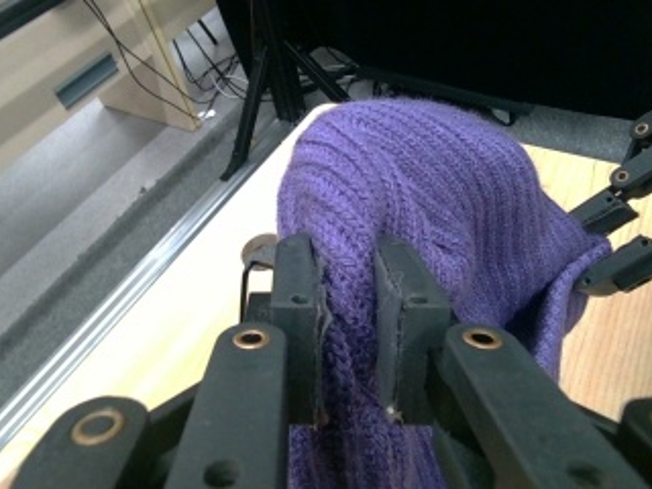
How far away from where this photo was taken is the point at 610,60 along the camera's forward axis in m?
1.117

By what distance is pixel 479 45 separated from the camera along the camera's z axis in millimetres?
1264

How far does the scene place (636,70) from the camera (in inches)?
43.48

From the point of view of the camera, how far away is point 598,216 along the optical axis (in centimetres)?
21.1

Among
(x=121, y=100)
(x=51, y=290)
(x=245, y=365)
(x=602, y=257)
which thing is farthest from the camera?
(x=121, y=100)

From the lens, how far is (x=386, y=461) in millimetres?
93

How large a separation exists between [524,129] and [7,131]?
143.1 cm

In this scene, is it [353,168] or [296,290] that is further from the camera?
[353,168]

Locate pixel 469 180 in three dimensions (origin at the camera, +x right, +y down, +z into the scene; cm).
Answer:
(4.3, -1.9, 13.7)

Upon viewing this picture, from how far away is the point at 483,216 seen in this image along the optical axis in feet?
0.482

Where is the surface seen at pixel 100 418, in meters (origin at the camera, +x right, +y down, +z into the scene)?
(-0.030, 0.023, 0.056)

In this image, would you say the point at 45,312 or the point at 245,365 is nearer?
the point at 245,365

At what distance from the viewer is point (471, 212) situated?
0.459 ft

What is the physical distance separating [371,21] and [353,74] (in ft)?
0.785

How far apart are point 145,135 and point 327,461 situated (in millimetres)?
1726

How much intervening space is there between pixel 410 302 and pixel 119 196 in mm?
1531

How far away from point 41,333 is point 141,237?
1.222 ft

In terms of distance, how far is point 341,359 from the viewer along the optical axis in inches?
3.51

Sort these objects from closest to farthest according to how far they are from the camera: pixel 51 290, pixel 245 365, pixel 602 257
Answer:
1. pixel 245 365
2. pixel 602 257
3. pixel 51 290

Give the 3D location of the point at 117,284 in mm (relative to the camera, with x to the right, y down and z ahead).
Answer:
(-589, 112, 1206)

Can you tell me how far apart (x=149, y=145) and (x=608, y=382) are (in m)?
1.572

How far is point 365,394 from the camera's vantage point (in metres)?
0.092

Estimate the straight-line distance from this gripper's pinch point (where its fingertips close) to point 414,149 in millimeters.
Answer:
45

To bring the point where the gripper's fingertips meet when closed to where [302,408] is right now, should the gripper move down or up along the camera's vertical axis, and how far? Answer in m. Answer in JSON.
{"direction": "down", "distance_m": 0.022}

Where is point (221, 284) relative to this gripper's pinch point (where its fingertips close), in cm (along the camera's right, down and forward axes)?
(-10.7, 3.2, 32.5)

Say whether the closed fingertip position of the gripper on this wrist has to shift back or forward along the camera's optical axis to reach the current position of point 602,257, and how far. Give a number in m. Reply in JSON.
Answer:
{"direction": "forward", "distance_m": 0.096}
